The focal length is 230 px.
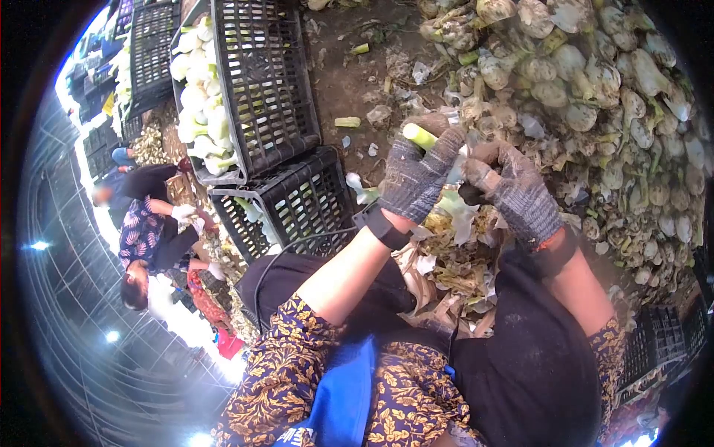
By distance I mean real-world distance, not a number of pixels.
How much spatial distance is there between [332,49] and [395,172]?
1.235 feet

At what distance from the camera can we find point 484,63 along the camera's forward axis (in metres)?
0.223

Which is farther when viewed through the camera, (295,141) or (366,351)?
(295,141)

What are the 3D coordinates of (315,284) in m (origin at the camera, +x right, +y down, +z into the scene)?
(-0.067, 0.062, 0.257)

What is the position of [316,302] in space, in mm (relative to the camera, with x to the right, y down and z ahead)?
(-64, 82, 246)

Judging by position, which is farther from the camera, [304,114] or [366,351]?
[304,114]

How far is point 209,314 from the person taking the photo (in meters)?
2.039

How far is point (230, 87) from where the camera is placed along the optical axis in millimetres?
271

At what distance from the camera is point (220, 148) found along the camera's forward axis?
389mm

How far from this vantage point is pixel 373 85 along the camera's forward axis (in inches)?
15.15

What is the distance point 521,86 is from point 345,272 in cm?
34.7

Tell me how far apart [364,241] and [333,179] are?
0.310m

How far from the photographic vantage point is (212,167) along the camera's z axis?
1.339ft

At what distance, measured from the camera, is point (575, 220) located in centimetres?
31.1

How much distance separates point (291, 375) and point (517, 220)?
0.858ft

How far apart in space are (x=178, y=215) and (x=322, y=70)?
39.77 inches

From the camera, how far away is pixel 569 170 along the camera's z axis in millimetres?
277

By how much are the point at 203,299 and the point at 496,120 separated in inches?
105.58

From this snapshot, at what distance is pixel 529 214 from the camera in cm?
17.8

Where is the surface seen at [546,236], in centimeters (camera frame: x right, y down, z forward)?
(16.8, 0.6, 17.6)
